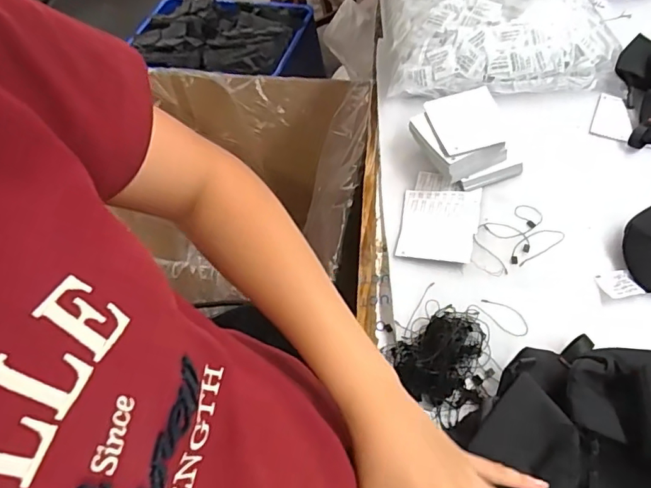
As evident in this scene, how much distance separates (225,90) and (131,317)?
1.042 meters

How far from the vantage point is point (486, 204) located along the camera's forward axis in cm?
65.1

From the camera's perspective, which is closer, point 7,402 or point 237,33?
point 7,402

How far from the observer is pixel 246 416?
278 millimetres

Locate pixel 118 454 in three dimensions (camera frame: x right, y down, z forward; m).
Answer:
(-0.072, 0.075, 0.193)

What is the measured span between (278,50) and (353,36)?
0.338m

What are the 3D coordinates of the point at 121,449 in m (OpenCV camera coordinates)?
(-0.072, 0.073, 0.194)

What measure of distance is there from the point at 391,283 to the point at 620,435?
0.284 m

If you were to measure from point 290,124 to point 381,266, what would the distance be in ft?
1.969

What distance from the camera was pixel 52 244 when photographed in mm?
190

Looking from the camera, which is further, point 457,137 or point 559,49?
point 559,49

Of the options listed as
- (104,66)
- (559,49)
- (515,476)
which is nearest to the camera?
(104,66)

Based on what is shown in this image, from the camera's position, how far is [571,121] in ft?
2.295

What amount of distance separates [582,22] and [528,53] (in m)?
0.111

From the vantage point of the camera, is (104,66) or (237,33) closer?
(104,66)

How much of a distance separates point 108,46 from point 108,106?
3.4cm

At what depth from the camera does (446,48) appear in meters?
0.732

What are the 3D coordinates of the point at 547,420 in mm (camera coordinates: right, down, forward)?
(190, 150, 408)

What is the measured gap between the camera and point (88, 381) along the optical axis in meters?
0.188

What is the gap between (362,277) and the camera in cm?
62.6

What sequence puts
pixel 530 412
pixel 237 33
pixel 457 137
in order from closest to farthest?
pixel 530 412 → pixel 457 137 → pixel 237 33

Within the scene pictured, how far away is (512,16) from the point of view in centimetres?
73.0

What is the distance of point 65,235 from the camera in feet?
0.641
